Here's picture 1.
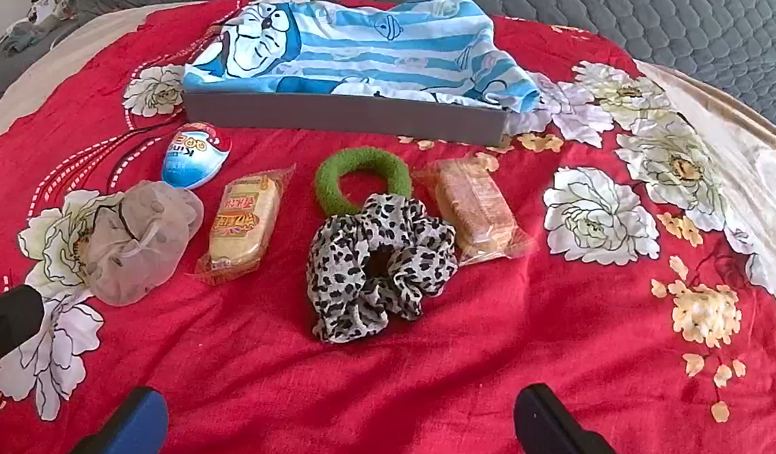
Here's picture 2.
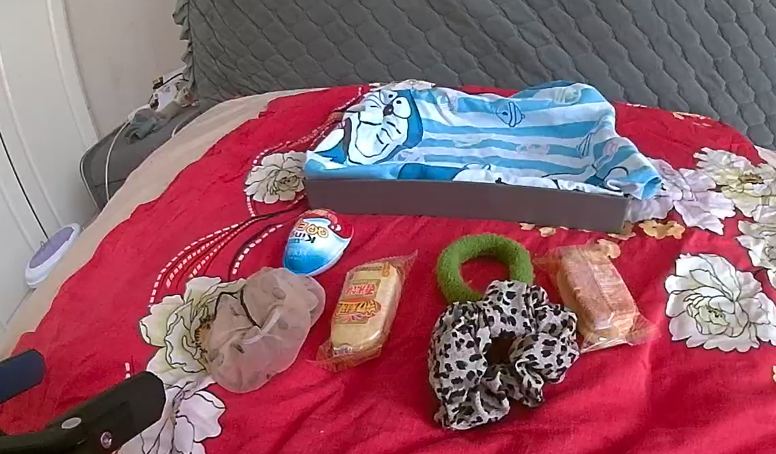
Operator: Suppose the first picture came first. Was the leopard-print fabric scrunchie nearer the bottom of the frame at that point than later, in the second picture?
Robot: No.
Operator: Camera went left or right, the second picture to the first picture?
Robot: Right.
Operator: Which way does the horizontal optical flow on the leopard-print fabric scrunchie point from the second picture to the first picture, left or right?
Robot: Left.
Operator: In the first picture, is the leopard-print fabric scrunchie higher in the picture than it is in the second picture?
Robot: Yes.
